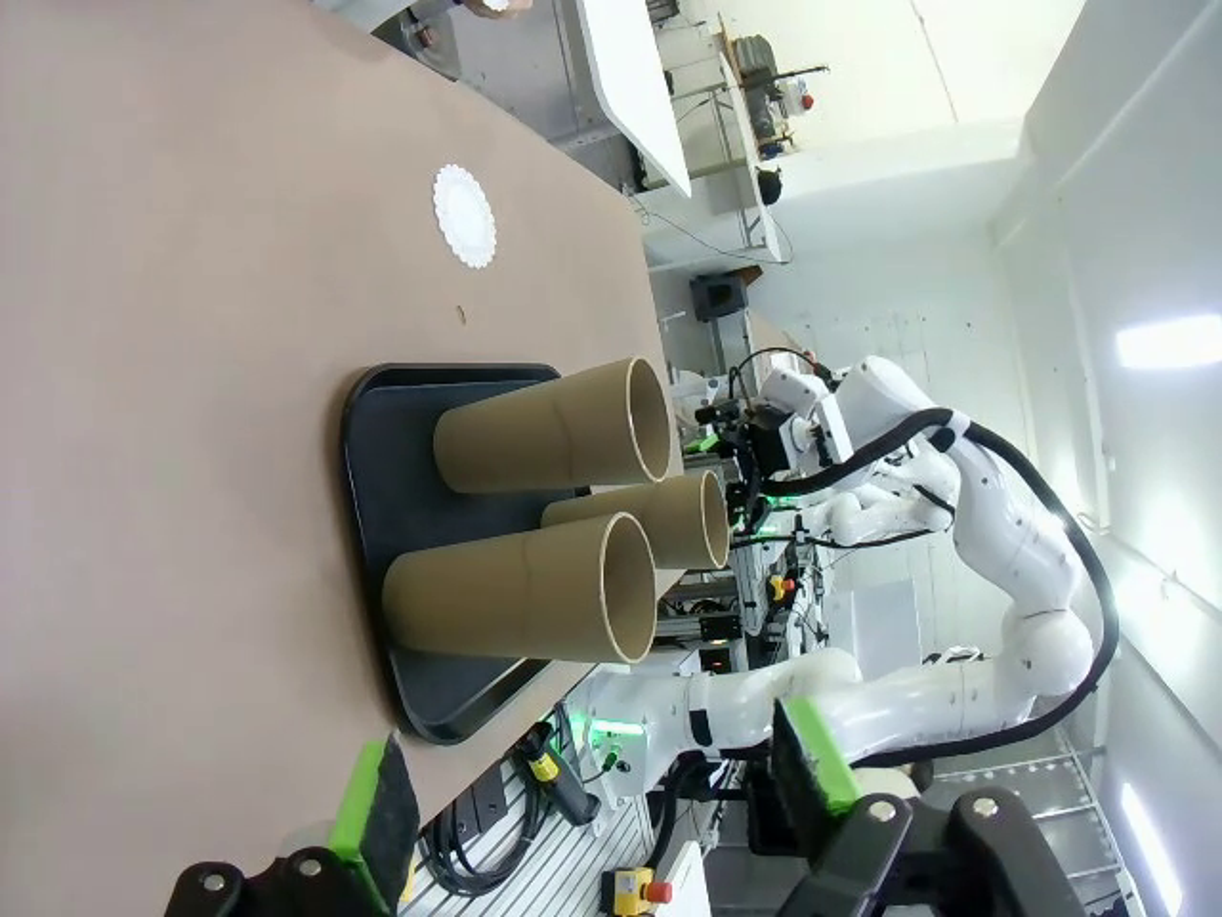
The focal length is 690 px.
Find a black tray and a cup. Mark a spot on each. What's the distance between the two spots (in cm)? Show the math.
Black tray: at (405, 511), depth ≈ 45.8 cm
Cup: at (562, 591), depth ≈ 36.2 cm
Difference across the image ≈ 11.8 cm
Depth difference = 45.8 − 36.2 = 9.6 cm
Straight-line distance = √(difference across the image² + depth difference²) = √(11.8² + 9.6²) = 15.2 cm
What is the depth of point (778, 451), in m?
0.770
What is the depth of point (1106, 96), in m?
1.469
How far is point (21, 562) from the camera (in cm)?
21.0
